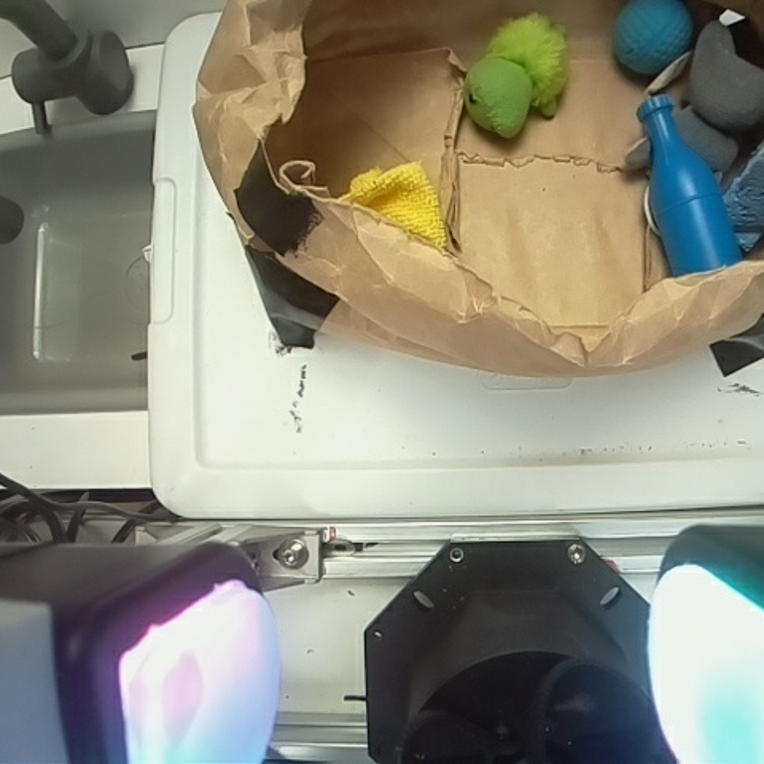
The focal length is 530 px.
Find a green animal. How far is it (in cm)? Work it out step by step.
Position in the image: (516, 80)
Endpoints: (487, 53), (556, 102)
Size in pixels = √((556 − 487)² + (102 − 53)²) = 85 px
Physical size ≈ 4.3 cm
Distance = focal length × physical size ÷ size in pixels = 530 × 4.3 ÷ 85 = 26.8 cm
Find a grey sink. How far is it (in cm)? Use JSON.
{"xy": [38, 285], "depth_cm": 33.0}
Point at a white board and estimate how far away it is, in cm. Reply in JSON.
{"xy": [519, 432], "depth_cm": 27.3}
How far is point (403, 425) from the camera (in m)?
0.275
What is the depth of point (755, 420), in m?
0.271
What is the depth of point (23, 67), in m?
0.277
